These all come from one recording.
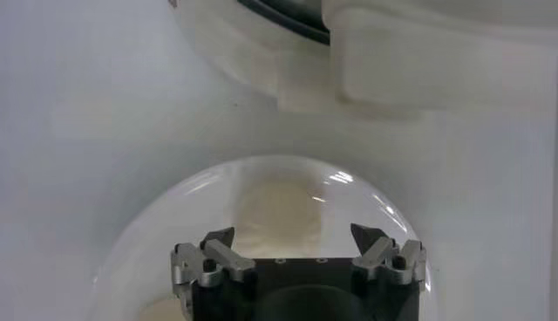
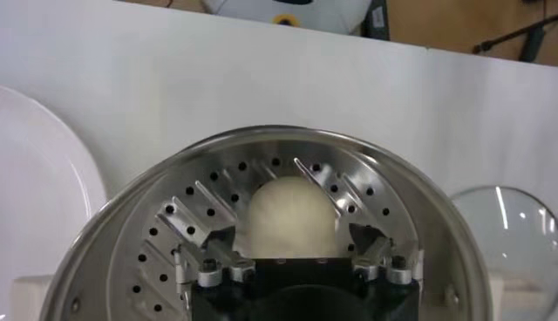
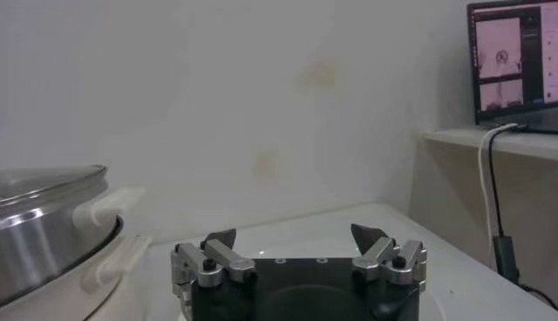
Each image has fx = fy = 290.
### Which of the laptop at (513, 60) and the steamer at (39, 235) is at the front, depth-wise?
steamer

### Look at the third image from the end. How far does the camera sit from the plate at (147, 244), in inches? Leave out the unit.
9.4

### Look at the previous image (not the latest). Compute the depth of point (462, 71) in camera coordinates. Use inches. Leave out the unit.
16.5

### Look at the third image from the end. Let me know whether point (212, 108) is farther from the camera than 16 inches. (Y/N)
N

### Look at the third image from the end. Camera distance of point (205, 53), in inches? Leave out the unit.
10.4

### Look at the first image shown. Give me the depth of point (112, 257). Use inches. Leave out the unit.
9.1

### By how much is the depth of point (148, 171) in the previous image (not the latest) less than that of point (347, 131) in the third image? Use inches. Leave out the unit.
20.6

